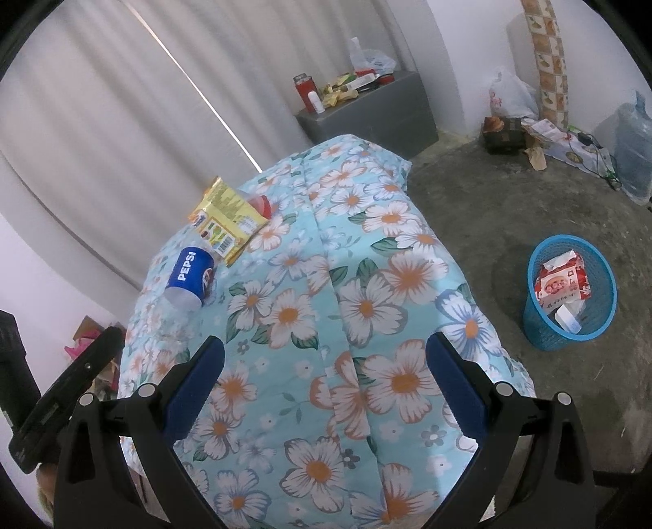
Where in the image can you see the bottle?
(189, 278)

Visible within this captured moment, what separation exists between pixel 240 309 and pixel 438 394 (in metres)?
0.23

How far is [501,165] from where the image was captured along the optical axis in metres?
0.82

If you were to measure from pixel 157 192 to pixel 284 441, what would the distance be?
127.1cm

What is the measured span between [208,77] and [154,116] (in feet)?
1.00

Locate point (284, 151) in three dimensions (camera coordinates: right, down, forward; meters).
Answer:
(-0.184, -0.563, 1.098)

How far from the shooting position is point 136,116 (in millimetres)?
735

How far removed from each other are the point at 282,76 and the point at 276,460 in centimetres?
131.7

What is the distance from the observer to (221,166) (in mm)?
1035

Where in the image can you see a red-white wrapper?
(560,280)

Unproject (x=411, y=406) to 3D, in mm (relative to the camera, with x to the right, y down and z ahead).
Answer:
(66, 102, 158)

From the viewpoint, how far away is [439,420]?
0.466 ft

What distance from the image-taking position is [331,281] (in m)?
0.26

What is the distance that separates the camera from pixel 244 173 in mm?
1095

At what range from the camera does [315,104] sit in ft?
2.88

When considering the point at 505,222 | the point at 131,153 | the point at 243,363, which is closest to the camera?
the point at 243,363

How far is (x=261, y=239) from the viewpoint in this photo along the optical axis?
35.7cm

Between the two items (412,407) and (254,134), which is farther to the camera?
(254,134)

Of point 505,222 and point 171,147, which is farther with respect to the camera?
point 171,147
